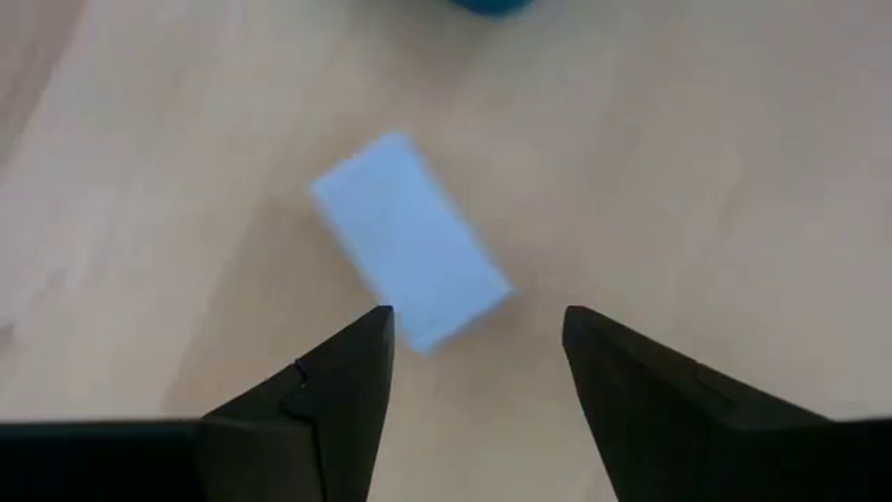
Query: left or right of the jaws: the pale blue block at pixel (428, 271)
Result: left
